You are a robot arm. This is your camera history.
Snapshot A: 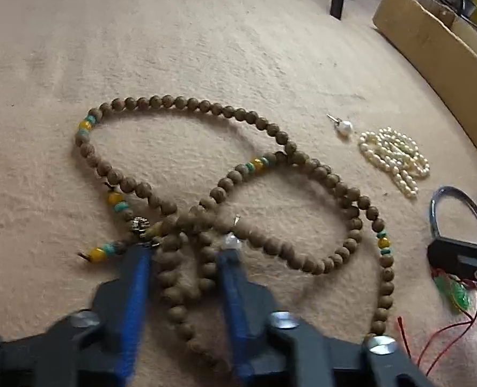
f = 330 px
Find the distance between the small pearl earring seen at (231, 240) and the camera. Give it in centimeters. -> 12.7
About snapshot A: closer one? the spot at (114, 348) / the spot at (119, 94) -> spot at (114, 348)
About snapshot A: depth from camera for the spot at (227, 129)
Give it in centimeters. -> 16.5
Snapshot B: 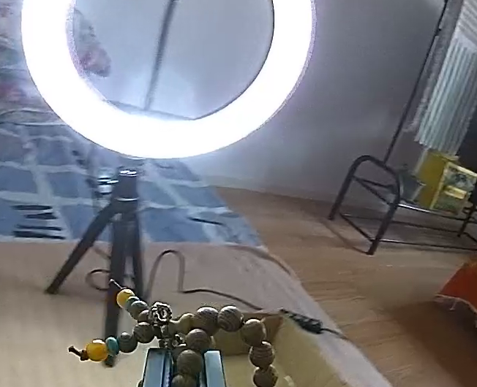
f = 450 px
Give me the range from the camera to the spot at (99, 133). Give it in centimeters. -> 39.2
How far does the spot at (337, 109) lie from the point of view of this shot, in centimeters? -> 222.7
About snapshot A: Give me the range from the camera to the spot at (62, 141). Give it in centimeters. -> 13.2
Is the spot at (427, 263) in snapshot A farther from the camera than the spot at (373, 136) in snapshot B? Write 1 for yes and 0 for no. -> 0
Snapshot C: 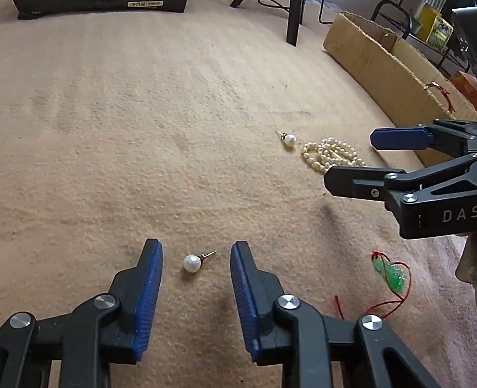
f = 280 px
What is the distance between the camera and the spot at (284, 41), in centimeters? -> 33.3
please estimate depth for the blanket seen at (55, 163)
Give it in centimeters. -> 13.7
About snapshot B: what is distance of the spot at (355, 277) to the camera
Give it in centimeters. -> 171.2
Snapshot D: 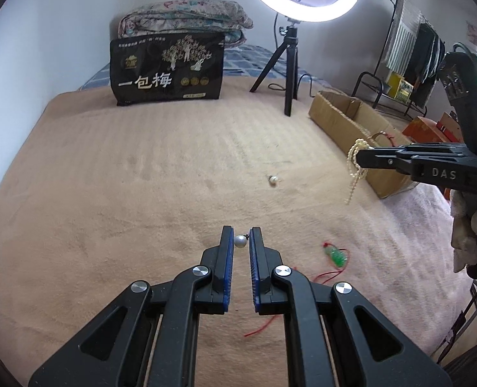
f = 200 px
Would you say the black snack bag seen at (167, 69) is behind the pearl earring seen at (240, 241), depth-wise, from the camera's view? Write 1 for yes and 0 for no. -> 1
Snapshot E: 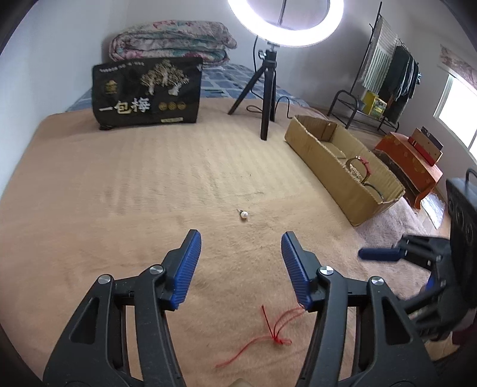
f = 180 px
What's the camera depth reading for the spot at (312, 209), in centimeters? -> 26.2
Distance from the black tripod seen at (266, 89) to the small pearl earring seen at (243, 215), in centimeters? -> 28.1
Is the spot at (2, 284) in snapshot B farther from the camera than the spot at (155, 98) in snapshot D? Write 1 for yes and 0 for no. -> 1
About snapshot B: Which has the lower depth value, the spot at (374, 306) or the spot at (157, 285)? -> spot at (157, 285)
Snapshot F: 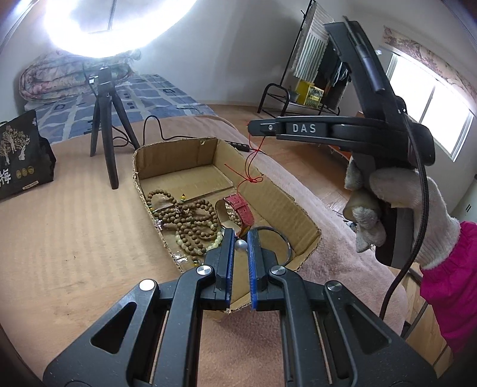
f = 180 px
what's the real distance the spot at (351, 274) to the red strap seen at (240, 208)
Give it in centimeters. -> 22.9
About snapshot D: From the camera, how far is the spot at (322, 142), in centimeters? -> 33.1
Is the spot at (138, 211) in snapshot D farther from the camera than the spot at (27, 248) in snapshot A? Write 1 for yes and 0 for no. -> 1
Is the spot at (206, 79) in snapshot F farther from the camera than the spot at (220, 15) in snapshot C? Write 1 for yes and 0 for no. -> 1
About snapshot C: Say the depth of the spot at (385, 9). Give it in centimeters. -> 157.7
